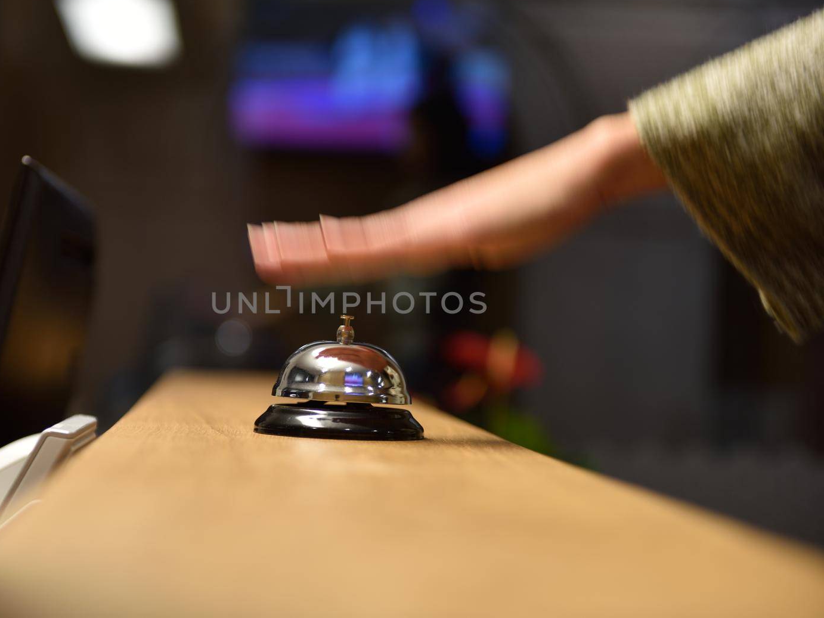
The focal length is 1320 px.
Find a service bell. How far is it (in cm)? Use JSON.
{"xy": [342, 387], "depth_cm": 73.0}
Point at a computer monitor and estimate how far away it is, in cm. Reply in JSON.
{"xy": [27, 322], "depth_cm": 84.6}
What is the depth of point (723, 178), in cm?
64.0
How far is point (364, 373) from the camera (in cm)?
73.7
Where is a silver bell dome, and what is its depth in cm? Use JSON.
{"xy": [342, 372], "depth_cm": 73.4}
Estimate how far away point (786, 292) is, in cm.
65.1
